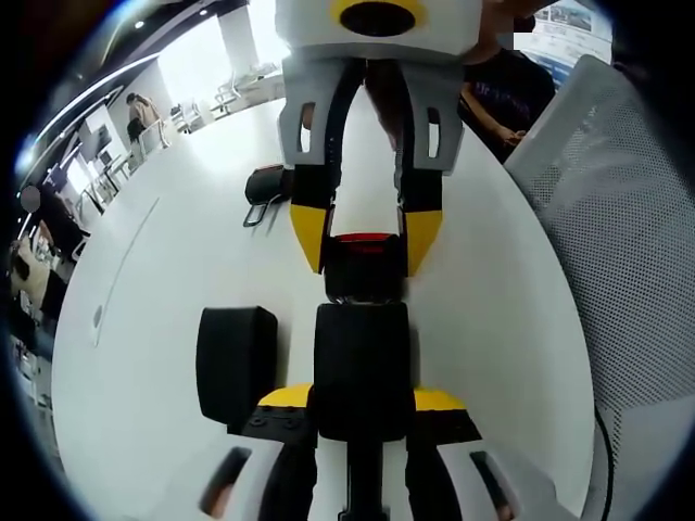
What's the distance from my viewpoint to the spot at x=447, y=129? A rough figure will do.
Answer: 4 inches
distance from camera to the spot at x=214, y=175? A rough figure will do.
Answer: 11 inches
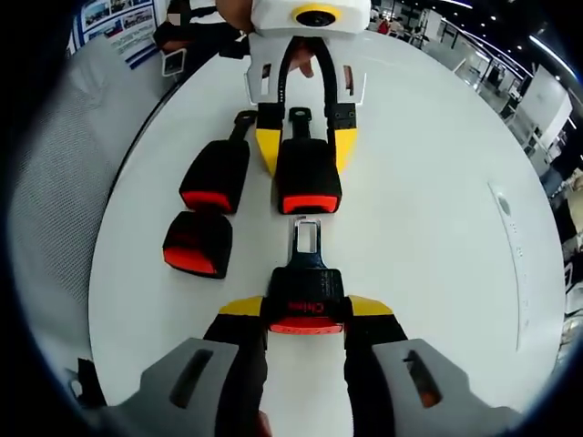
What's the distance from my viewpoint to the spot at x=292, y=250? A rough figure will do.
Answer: 6 inches
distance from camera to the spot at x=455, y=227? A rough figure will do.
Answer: 7 inches
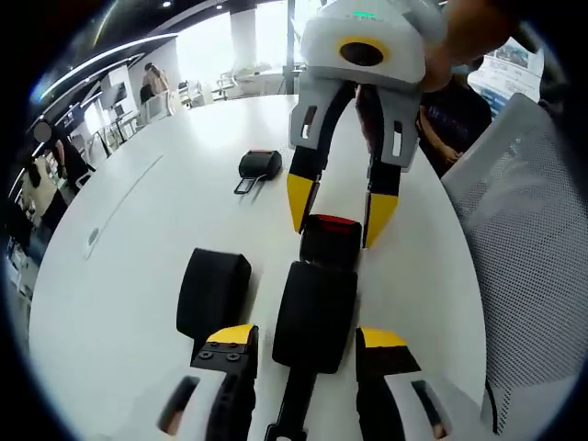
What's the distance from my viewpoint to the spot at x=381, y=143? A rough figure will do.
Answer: 5 inches
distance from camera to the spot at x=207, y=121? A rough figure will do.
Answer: 17 inches
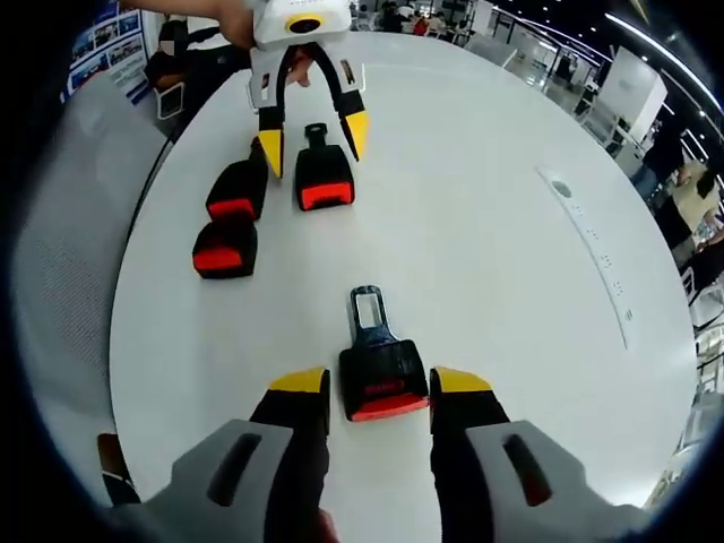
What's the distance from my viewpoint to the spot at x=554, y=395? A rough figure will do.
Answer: 6 inches
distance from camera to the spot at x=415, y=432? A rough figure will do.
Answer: 5 inches
